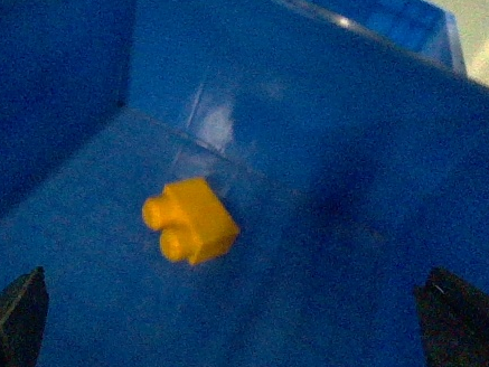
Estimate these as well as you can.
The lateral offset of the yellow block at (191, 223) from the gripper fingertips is 0.7 cm left.
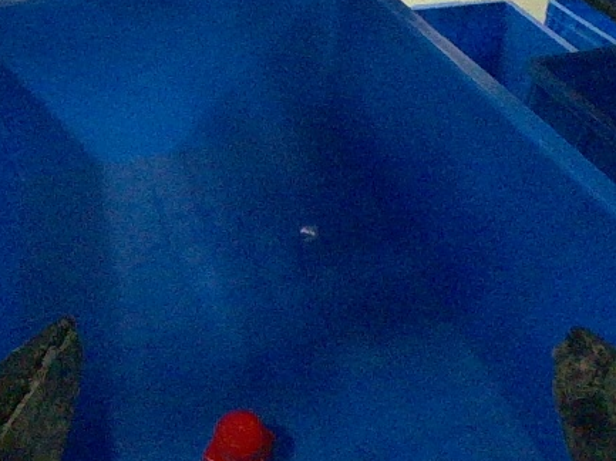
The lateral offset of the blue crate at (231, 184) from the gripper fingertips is 5.1 cm left.
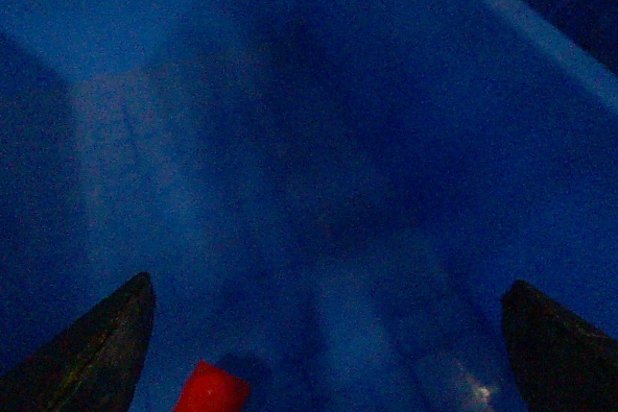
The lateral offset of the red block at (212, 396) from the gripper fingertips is 4.8 cm left.
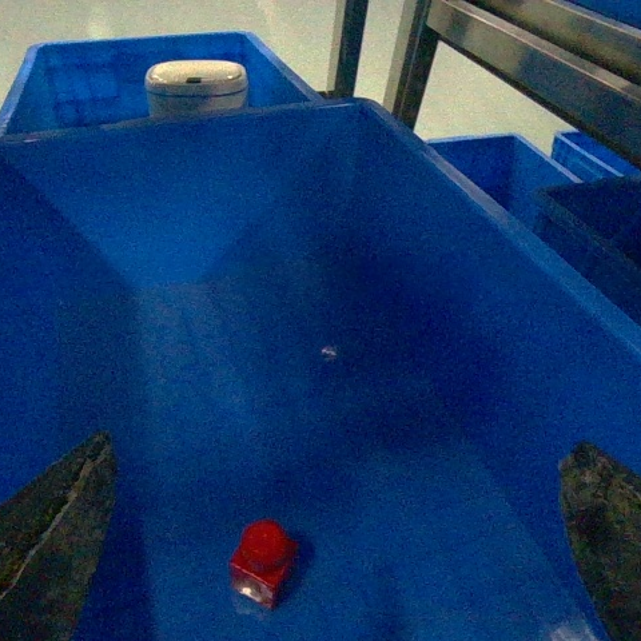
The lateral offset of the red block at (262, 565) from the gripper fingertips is 2.7 cm left.
